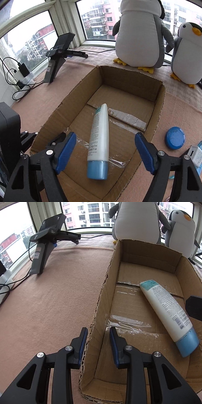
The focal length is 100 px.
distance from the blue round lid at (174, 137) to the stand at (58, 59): 44 cm
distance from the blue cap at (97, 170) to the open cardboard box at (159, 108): 14 cm
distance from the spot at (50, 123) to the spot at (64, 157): 12 cm
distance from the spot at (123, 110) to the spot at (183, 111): 17 cm
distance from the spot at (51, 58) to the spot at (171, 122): 44 cm
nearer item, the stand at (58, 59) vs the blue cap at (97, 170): the blue cap
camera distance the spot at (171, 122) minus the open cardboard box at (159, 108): 3 cm
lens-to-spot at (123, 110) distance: 21 cm
